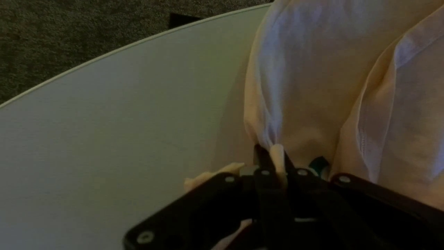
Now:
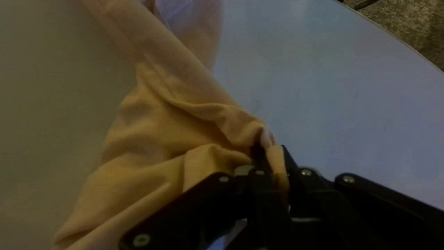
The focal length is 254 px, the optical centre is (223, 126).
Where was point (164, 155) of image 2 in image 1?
out of view
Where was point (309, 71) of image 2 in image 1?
out of view
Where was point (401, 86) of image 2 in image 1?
out of view
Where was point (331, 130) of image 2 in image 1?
out of view
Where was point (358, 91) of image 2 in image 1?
out of view
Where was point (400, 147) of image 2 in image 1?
out of view
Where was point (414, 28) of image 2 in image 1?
out of view
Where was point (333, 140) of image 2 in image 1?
out of view
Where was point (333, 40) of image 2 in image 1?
out of view
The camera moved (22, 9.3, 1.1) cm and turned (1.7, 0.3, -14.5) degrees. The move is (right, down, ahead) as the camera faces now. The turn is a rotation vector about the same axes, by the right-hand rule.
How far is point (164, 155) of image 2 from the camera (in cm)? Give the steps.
Same point in image 1: out of view, so can't triangulate
Estimated depth ≈ 17.2 cm
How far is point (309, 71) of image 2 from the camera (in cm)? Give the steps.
Same point in image 1: out of view, so can't triangulate
Estimated depth ≈ 22.8 cm
